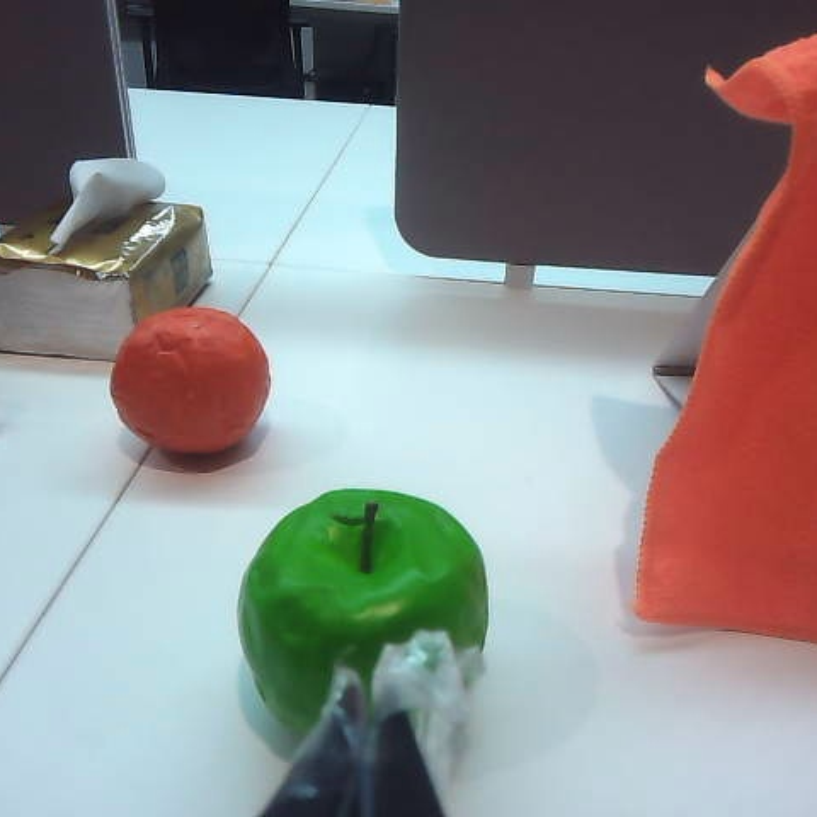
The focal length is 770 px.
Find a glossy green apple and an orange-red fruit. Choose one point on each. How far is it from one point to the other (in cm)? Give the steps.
Glossy green apple: pixel (363, 569), depth ≈ 23.6 cm
Orange-red fruit: pixel (193, 366), depth ≈ 35.0 cm
Difference across the image ≈ 11.2 cm
Depth difference = 35.0 - 23.6 = 11.4 cm
Total distance = √(difference across the image² + depth difference²) = √(11.2² + 11.4²) = 16.0 cm
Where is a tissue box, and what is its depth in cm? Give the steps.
Pixel: (72, 305)
Opposite edges: (83, 230), (93, 357)
Size in pixels = √((93 - 83)² + (357 - 230)²) = 127 px
Real size ≈ 7.7 cm
Depth = focal length × real size / size in pixels = 770 × 7.7 / 127 = 46.7 cm
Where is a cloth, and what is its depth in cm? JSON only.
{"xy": [809, 514], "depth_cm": 30.1}
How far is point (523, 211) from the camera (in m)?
0.585
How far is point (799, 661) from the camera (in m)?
0.299
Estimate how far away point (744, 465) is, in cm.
30.0
